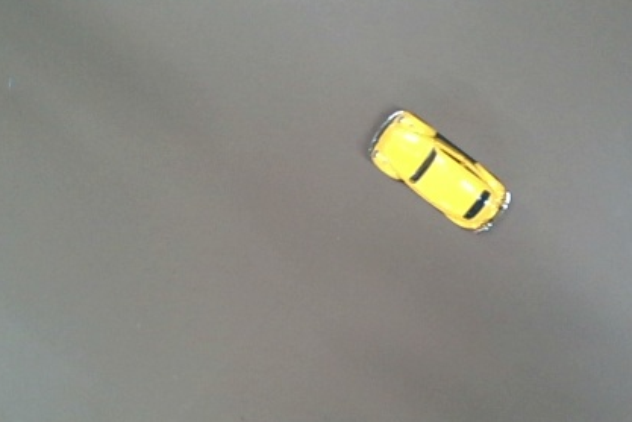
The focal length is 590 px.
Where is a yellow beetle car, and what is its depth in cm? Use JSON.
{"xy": [409, 151], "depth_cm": 41.8}
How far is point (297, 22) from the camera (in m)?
0.43
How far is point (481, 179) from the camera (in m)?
0.42
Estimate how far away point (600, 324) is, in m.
0.47
